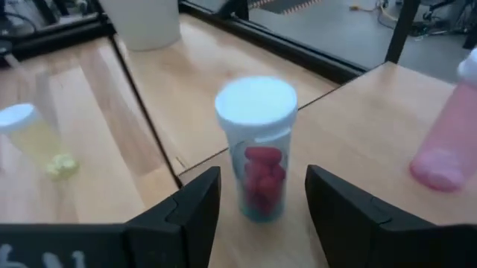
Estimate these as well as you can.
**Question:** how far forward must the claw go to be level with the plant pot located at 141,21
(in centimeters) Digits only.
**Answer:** 29.5

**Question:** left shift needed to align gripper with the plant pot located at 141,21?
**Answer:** Yes.

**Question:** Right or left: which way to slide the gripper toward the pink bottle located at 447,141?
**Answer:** right

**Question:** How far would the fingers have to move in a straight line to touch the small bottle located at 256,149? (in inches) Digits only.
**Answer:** 1.4

